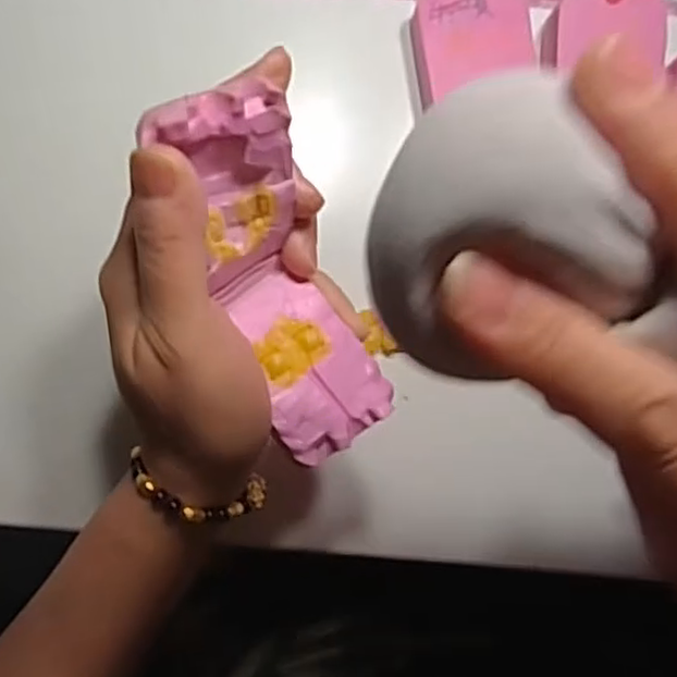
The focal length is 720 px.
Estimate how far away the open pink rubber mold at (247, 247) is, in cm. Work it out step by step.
Endpoints: (198, 92), (360, 435)
Real span ≈ 12.5 cm
Span in the image = √((360 − 198)² + (435 − 92)²) = 379 px
Depth = focal length × real span / span in the image = 720 × 12.5 / 379 = 23.7 cm
